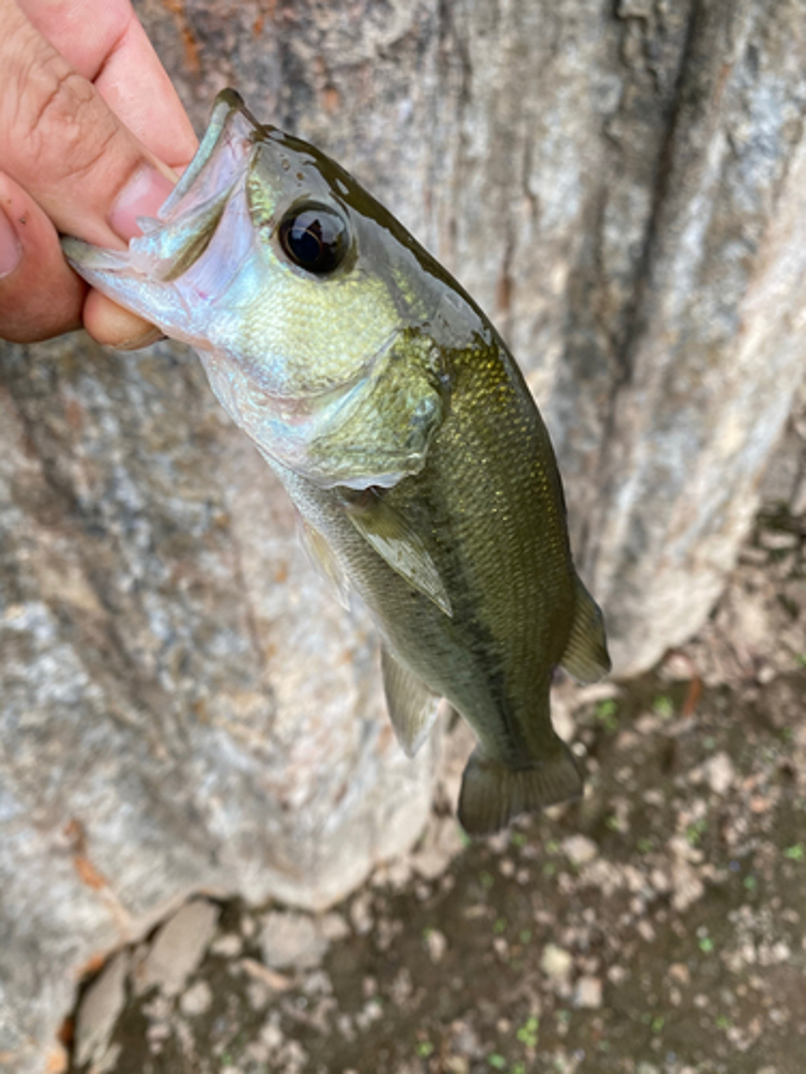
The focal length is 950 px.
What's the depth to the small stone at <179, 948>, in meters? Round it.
0.59m.

